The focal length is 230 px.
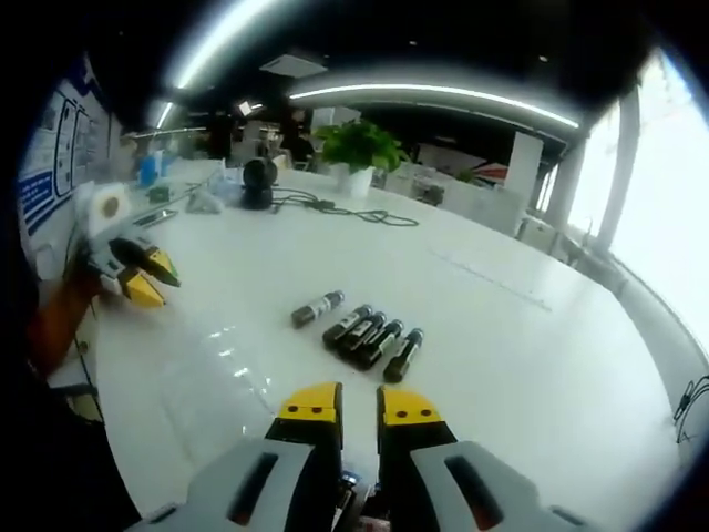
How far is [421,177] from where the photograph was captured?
12.000ft

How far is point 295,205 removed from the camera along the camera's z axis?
650 millimetres

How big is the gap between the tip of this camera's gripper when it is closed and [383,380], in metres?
0.075

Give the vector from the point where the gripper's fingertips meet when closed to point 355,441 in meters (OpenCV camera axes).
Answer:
(-0.020, 0.065, 0.008)

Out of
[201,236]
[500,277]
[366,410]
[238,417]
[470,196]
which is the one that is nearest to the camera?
[238,417]

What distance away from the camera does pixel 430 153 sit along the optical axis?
4467 mm

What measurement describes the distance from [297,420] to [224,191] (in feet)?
2.357

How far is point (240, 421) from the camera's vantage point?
0.126 m

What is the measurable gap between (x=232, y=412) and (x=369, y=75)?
16.087 ft

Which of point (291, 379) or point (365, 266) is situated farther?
point (365, 266)

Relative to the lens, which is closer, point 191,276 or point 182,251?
point 191,276

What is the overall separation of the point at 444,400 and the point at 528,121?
5.032 metres

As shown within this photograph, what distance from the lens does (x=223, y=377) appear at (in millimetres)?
154

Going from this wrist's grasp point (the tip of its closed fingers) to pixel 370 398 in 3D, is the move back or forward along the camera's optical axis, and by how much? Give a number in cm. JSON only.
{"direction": "forward", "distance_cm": 4.5}

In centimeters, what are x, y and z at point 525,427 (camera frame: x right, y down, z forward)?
(15.0, 14.6, 14.7)

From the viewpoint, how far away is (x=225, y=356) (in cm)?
17.4

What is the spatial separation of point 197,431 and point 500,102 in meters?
4.801

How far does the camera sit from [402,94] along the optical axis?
3.703 m

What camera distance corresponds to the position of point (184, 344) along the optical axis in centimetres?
16.7

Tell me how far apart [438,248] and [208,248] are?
1.573ft

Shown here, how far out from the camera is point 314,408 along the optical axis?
8.0 centimetres

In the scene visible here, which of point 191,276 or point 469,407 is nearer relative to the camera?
point 469,407

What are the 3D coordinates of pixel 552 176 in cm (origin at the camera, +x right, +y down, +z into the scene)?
(381.3, -198.7, 340.1)

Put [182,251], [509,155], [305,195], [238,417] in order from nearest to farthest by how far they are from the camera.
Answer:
[238,417], [182,251], [305,195], [509,155]

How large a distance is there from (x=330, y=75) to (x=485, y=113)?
124.19 inches

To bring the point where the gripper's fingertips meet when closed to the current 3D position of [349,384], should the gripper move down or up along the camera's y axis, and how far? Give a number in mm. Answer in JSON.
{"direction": "down", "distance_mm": 39}

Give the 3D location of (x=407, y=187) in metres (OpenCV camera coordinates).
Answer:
(0.675, -1.442, 3.744)
